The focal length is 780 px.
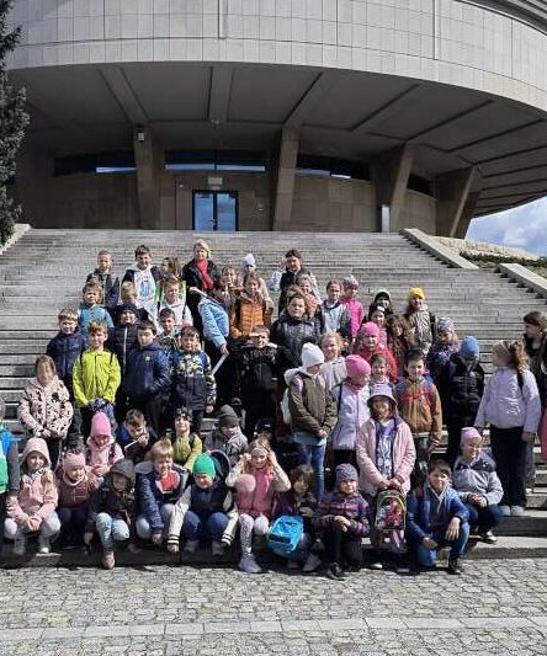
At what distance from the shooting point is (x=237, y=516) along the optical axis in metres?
6.77

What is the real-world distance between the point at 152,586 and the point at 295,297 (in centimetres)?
366

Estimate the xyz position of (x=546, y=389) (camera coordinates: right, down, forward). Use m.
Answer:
(2.88, 0.65, 8.27)

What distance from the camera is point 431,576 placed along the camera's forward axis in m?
6.44

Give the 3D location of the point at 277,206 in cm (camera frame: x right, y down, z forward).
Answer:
(16, -461, 2950)

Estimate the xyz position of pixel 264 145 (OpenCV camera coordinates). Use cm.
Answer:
(-38, -729, 3123)

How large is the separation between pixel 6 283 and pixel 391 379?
9.21 metres

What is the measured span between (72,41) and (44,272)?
1113 cm

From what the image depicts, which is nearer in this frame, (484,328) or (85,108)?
(484,328)

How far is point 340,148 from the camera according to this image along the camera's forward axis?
3210 cm

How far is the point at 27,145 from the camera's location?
30.5 meters

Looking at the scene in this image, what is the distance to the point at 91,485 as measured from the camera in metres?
6.82

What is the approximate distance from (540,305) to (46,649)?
11612mm

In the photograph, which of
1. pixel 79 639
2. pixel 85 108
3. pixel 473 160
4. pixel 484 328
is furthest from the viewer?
pixel 473 160

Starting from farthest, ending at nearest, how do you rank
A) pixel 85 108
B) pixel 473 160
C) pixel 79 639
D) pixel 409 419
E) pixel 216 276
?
pixel 473 160 → pixel 85 108 → pixel 216 276 → pixel 409 419 → pixel 79 639

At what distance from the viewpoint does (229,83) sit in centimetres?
2538

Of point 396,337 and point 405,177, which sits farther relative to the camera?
point 405,177

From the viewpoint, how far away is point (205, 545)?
22.6 ft

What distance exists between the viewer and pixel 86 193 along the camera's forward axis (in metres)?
31.5

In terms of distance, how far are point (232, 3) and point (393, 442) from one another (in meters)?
20.1

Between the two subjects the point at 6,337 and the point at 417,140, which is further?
the point at 417,140

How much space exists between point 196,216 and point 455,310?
741 inches

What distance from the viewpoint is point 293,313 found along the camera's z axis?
8.45 metres
